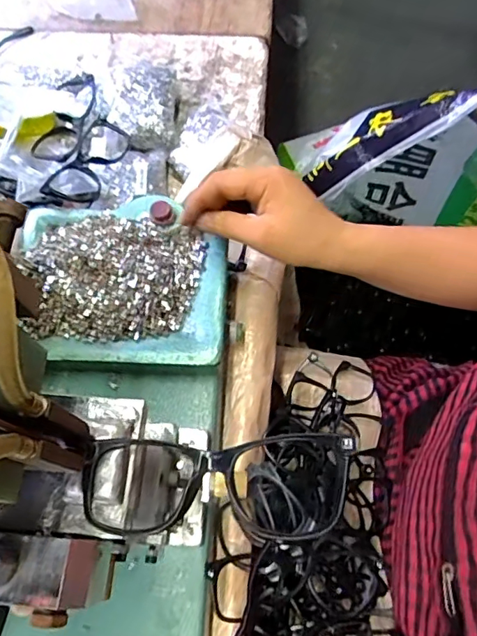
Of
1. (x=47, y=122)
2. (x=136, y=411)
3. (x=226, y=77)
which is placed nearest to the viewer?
(x=136, y=411)

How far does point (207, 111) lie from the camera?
62.7 centimetres

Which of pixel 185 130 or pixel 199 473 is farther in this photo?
pixel 185 130

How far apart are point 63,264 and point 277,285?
0.693ft

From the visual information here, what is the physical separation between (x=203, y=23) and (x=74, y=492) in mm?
790

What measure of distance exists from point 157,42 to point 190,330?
552 mm

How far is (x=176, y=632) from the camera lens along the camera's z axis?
1.156 ft

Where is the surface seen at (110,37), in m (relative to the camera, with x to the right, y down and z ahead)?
(-0.197, -0.433, 0.757)

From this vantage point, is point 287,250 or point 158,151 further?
point 158,151

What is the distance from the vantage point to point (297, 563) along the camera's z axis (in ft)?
1.29

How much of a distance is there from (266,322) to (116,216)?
0.588 ft

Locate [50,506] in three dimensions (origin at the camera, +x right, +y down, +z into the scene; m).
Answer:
(-0.099, 0.100, 0.259)

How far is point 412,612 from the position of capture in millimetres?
327

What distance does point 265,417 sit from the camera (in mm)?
463

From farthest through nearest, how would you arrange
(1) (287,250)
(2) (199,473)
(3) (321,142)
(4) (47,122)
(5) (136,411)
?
(3) (321,142), (4) (47,122), (1) (287,250), (5) (136,411), (2) (199,473)

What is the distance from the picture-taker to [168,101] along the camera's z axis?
0.61 m

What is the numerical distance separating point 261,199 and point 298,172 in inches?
14.89

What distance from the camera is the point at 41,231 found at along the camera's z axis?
46.5 centimetres

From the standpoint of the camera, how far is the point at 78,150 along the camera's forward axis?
0.57 meters

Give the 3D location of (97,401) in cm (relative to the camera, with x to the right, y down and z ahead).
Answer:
(-8.1, 4.8, 28.3)

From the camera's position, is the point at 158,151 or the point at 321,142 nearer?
the point at 158,151

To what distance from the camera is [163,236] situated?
1.501 ft

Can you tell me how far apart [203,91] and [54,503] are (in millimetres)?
598
